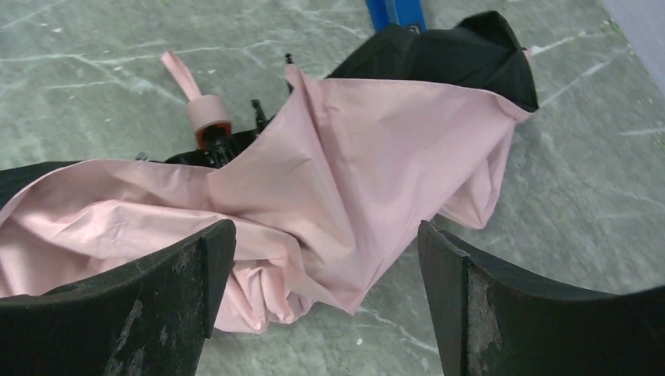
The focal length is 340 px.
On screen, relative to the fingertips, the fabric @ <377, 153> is higher.
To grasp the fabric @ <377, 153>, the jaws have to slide right.
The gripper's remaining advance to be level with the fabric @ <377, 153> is 5 centimeters.
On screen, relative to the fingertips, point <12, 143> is higher.
